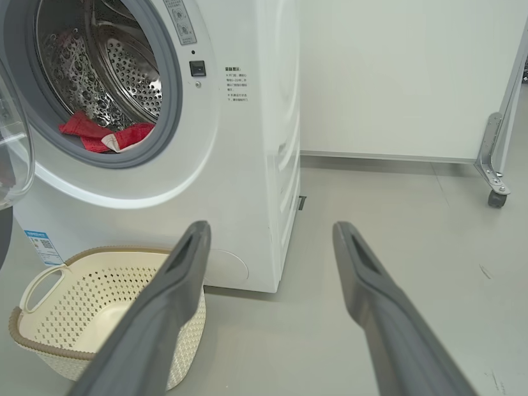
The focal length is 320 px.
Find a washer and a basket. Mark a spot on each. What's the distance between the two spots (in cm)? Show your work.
Washer: at (164, 48), depth ≈ 42.8 cm
Basket: at (62, 329), depth ≈ 56.2 cm
Offset across the image ≈ 48.1 cm
Depth offset = 56.2 - 42.8 = 13.4 cm
Total distance = √(offset across the image² + depth offset²) = √(48.1² + 13.4²) = 49.9 cm
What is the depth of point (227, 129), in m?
0.46
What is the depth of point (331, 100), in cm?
98.7
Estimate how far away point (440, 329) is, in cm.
60.1
